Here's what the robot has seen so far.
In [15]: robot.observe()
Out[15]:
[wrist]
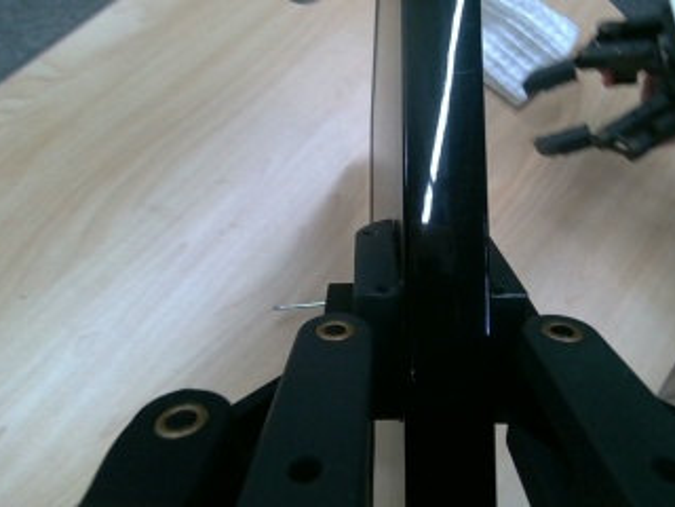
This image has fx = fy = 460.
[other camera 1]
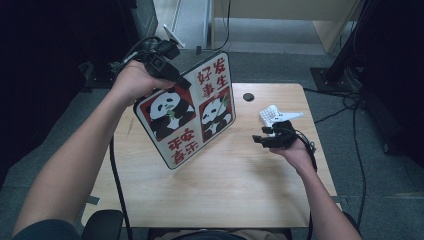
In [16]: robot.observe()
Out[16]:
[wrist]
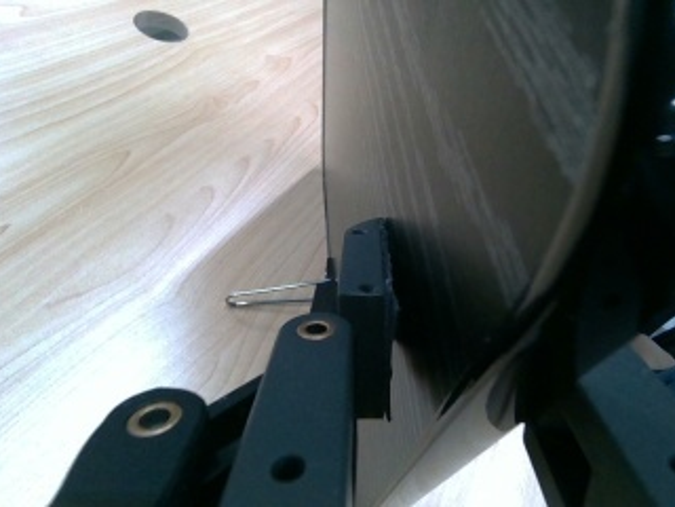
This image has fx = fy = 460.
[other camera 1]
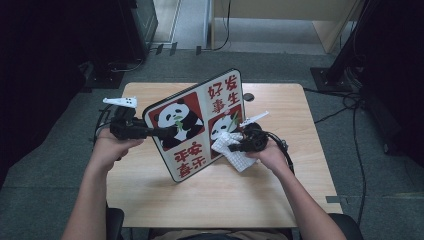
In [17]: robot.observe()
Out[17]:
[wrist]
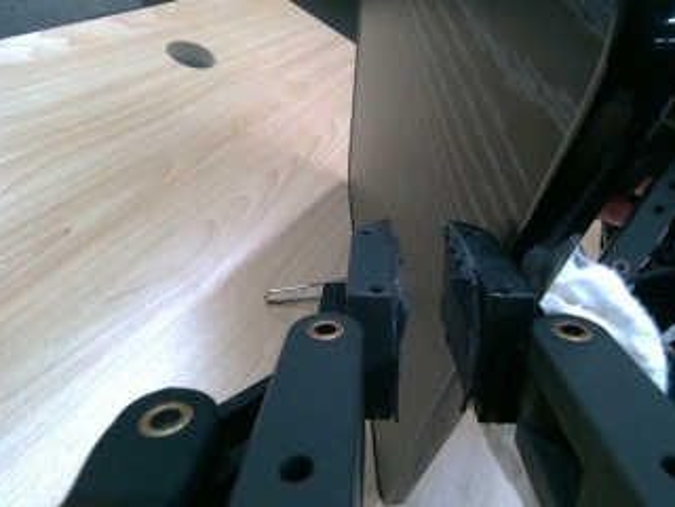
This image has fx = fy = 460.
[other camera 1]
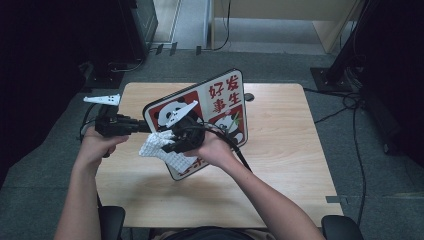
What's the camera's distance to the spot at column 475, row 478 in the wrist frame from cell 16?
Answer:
Approx. 301 mm.
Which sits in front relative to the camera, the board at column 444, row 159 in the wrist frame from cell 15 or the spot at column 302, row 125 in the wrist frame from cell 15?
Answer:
The board at column 444, row 159 in the wrist frame from cell 15.
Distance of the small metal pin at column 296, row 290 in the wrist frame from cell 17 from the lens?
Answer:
Approx. 352 mm.
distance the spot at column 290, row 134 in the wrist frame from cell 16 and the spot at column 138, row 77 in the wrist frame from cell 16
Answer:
Approx. 136 mm.
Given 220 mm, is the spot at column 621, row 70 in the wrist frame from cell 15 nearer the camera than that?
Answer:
Nope.
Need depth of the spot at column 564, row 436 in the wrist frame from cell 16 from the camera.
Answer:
Approx. 66 mm.
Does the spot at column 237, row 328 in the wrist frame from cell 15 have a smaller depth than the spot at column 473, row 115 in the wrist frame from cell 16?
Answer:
Nope.
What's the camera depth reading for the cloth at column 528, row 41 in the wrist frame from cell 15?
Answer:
Approx. 406 mm.
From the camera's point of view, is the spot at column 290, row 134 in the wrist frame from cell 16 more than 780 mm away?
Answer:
Nope.
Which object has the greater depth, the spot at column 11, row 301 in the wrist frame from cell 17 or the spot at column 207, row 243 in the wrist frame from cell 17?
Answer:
The spot at column 207, row 243 in the wrist frame from cell 17.
